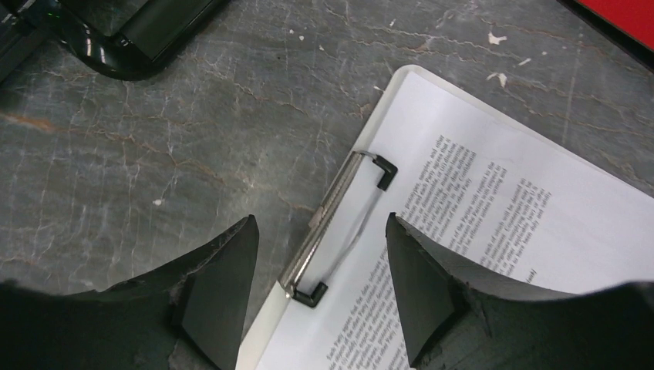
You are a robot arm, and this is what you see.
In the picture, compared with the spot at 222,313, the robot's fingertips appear higher.
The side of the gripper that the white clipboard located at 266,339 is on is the left.
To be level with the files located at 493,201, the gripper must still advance 3.6 centimetres.
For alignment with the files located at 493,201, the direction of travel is right.
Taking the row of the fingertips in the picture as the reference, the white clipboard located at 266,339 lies below it.
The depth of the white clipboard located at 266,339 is 19.7 centimetres.
